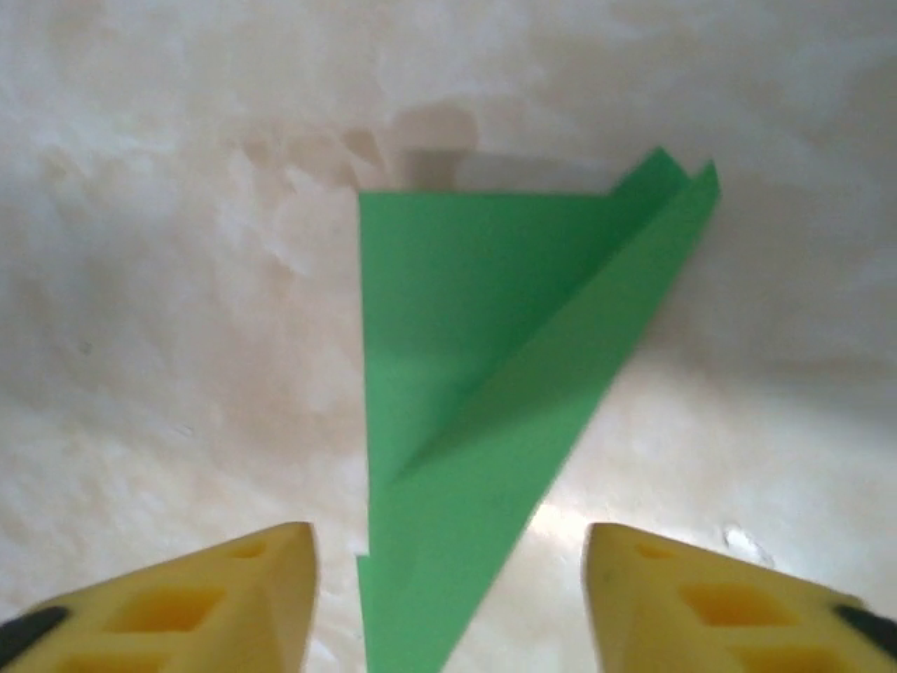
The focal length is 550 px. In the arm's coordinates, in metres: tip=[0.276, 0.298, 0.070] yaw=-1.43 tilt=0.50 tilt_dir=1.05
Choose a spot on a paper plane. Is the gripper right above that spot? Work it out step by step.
Paper plane: at (492, 365)
Where the gripper would land: (526, 458)
Offset right in the image ≈ -0.008 m
Offset up in the image ≈ 0.023 m
Image right, in the arm's axes = (cos(yaw), sin(yaw)) = (cos(-1.43), sin(-1.43)) = (0.140, -0.990)
Image up, in the arm's axes = (-sin(yaw), cos(yaw)) = (0.990, 0.140)
Move = offset right · image right + offset up · image up = -0.008 · (0.140, -0.990) + 0.023 · (0.990, 0.140) = (0.022, 0.011) m
Goal = tip + move = (0.276, 0.298) + (0.022, 0.011) = (0.298, 0.309) m
Distance to move = √(0.022² + 0.011²) = 0.025 m
Lined up (within 0.02 m)? 0.025 ≥ 0.02, so no
